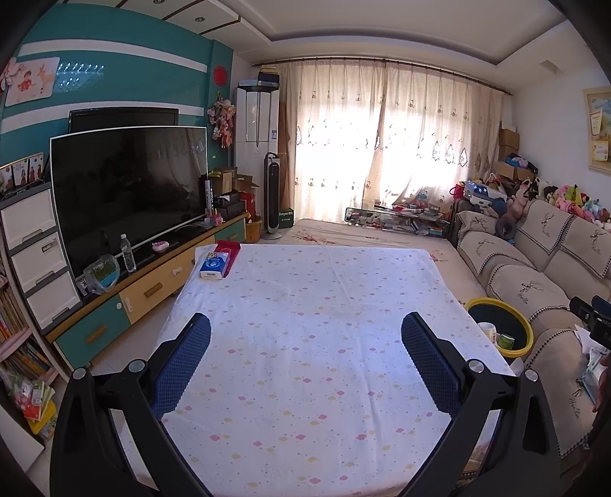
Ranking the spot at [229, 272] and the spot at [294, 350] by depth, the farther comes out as the spot at [229, 272].
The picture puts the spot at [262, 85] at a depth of 2.2 m.
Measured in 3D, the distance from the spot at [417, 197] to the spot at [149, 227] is 2.9 m.
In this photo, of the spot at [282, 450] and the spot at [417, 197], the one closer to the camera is the spot at [282, 450].
